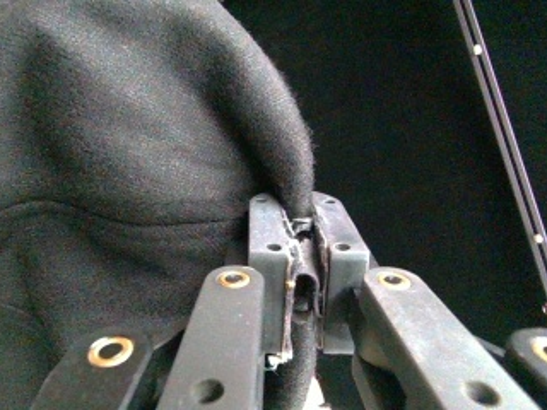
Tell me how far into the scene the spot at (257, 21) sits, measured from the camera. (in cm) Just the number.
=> 147.6
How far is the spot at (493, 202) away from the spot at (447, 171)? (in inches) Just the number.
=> 6.1
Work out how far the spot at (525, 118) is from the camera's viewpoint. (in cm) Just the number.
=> 102.2
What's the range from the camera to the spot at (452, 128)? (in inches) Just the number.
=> 44.8
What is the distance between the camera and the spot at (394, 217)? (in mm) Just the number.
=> 1266
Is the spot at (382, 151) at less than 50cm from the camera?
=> no
